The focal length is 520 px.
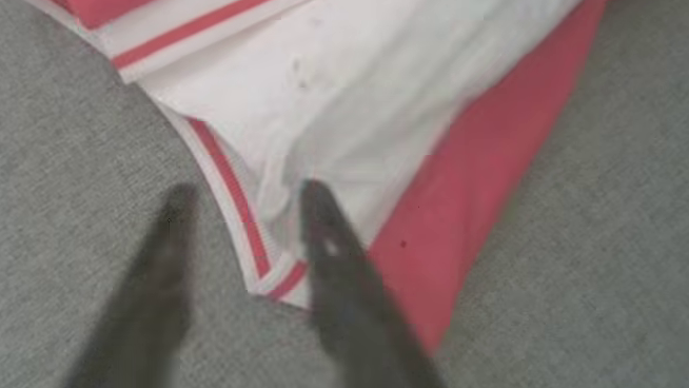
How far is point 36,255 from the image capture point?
0.131 meters

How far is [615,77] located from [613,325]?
7.6 cm

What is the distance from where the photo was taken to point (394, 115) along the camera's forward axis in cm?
12.6

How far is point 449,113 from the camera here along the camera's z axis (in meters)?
0.134

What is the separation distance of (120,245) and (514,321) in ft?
0.369

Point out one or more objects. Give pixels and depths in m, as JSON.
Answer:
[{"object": "striped hem", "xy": [257, 256], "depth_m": 0.140}]

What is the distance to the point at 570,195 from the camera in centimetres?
16.8

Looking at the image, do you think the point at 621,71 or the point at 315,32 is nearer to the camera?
the point at 315,32

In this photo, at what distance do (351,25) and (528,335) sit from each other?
100 millimetres

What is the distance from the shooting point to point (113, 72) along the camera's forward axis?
0.145 m

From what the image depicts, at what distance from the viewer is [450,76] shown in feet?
0.419

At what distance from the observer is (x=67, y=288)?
0.131 meters

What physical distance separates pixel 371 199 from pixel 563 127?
75 mm

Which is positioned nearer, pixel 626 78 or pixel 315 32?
pixel 315 32

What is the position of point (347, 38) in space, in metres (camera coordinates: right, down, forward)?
(0.001, -0.040, 0.134)

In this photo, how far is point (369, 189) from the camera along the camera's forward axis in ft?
0.427

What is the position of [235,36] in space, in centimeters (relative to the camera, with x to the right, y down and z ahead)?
(-2.9, -4.2, 13.4)

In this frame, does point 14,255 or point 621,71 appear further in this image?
point 621,71
